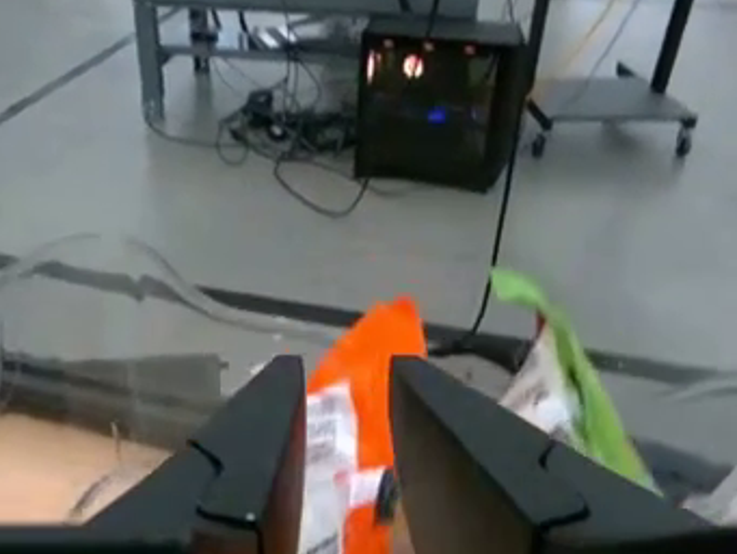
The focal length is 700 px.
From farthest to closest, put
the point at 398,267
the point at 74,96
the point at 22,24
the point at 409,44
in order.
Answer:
the point at 22,24
the point at 74,96
the point at 409,44
the point at 398,267

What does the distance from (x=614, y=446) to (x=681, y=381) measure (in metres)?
1.653

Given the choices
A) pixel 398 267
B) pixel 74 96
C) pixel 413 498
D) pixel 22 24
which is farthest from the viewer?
pixel 22 24

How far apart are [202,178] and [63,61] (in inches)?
55.82

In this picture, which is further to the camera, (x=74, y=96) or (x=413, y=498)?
(x=74, y=96)

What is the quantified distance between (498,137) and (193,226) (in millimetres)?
984

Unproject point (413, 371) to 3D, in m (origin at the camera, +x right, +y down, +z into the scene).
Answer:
(0.006, 0.013, 0.100)

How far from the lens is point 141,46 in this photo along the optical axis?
2.496m

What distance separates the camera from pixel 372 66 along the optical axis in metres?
2.180

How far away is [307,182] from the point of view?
2.282 meters

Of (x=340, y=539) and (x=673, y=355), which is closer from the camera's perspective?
(x=340, y=539)

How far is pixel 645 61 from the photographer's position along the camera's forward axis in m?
3.172

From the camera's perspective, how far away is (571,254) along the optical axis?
2.052 metres

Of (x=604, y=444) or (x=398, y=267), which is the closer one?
(x=604, y=444)

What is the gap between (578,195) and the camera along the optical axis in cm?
234.7

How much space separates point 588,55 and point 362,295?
205.0cm

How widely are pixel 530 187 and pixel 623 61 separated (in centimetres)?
114.3

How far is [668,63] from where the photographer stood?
107.73 inches

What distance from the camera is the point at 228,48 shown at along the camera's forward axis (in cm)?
259.8

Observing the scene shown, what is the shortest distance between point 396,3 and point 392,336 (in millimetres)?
2268

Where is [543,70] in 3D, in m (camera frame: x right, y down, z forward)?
(0.726, -0.875, 3.057)

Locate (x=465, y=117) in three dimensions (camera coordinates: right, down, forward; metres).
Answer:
(0.293, -0.495, 2.224)

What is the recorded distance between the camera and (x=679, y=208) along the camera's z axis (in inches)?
91.34
